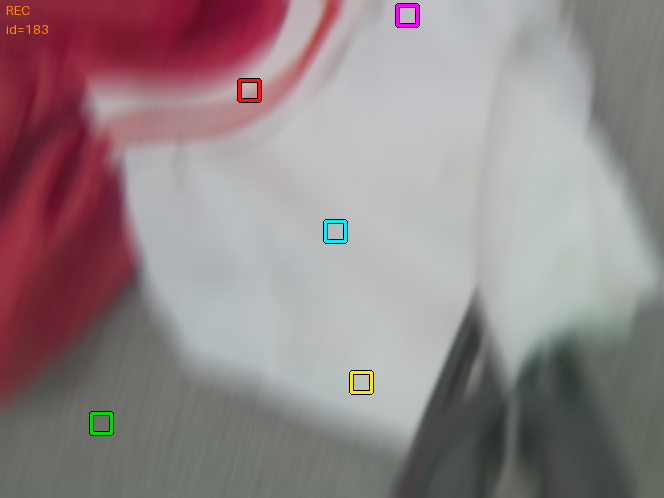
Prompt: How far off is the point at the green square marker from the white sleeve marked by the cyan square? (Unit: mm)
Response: 94

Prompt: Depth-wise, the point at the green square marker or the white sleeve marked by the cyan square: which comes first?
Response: white sleeve marked by the cyan square

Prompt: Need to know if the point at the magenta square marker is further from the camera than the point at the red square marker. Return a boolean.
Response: false

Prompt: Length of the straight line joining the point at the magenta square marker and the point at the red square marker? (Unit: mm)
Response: 43

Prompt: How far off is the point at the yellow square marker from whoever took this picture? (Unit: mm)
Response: 128

